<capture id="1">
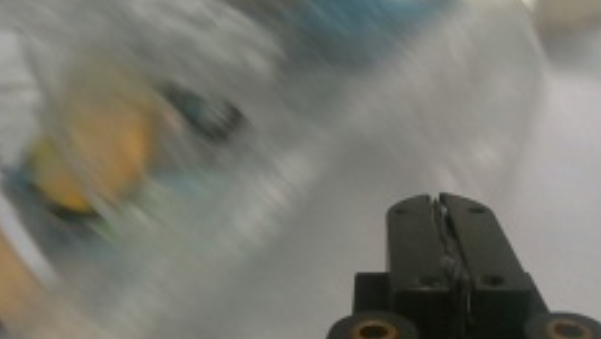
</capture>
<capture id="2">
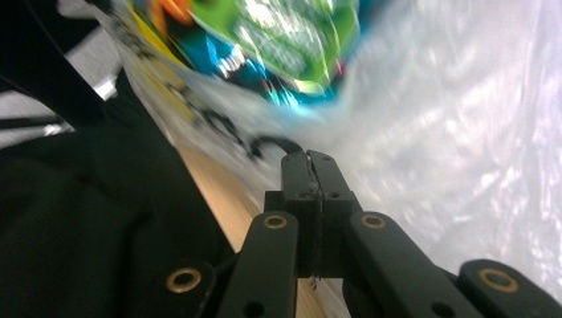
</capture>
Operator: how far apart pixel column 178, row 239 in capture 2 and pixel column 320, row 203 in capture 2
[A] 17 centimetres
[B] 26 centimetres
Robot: A
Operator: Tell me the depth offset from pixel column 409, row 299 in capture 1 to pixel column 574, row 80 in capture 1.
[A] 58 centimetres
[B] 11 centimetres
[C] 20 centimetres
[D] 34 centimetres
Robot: C
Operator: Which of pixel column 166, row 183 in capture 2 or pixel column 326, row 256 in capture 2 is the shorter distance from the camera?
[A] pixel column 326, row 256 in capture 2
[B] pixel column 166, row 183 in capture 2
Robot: A
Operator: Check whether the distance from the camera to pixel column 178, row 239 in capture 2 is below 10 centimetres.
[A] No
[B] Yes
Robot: A
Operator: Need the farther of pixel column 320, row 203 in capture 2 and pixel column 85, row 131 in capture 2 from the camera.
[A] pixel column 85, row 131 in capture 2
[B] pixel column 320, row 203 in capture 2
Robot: A
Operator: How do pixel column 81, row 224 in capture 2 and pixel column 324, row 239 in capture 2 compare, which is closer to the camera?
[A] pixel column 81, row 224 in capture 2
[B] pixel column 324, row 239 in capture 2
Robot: B
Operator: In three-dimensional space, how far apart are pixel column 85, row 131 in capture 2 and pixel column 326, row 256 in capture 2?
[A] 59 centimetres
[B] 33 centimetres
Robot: B
